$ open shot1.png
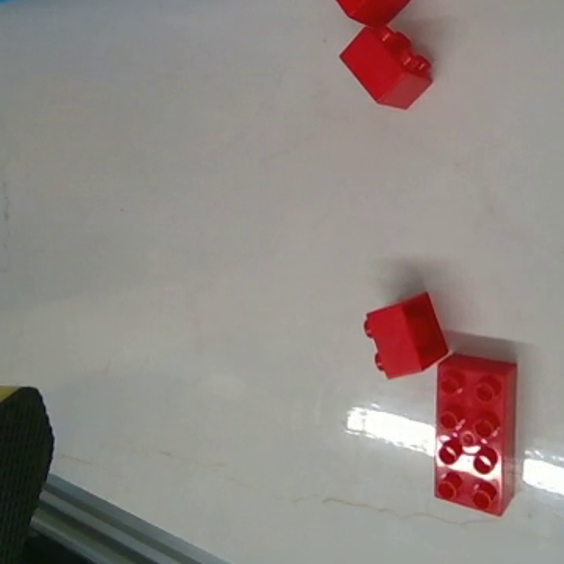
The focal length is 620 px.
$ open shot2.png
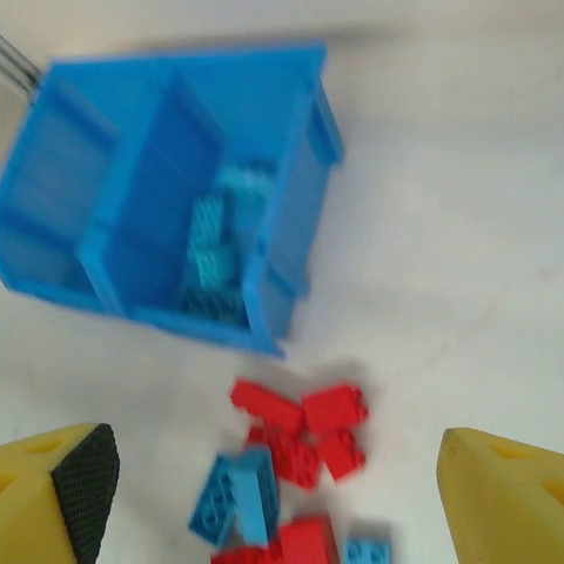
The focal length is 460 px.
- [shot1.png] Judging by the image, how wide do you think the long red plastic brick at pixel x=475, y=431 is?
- Approximately 0.034 metres.
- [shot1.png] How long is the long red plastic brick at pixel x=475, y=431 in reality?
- It comes to about 0.065 metres.
